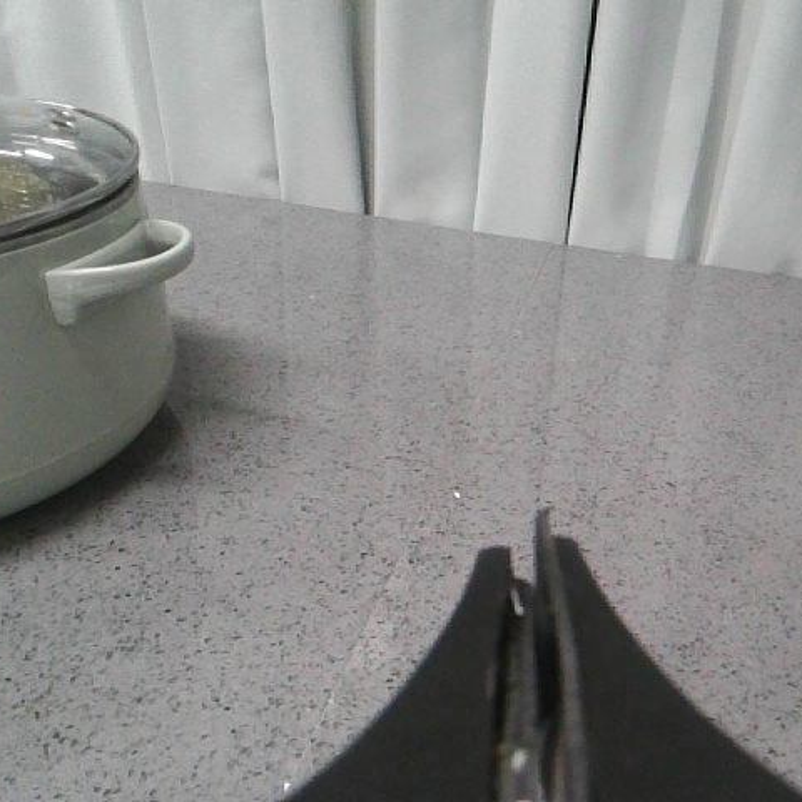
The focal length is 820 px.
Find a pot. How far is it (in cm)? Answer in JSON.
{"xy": [79, 343], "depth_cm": 35.9}
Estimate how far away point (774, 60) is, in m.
0.661
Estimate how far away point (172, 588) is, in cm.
35.6
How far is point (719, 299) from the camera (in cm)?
68.8
